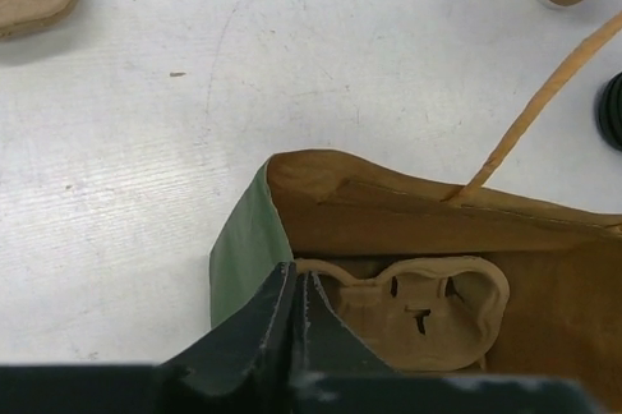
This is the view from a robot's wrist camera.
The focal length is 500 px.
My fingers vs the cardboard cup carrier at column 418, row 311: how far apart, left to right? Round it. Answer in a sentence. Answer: To line the gripper up with the cardboard cup carrier at column 418, row 311, it needs to move 9 cm right.
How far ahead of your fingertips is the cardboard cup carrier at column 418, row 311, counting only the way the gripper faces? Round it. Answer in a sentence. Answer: Ignoring sideways offset, the cardboard cup carrier at column 418, row 311 is ahead of the fingertips along the gripper's pointing direction by 12 cm.
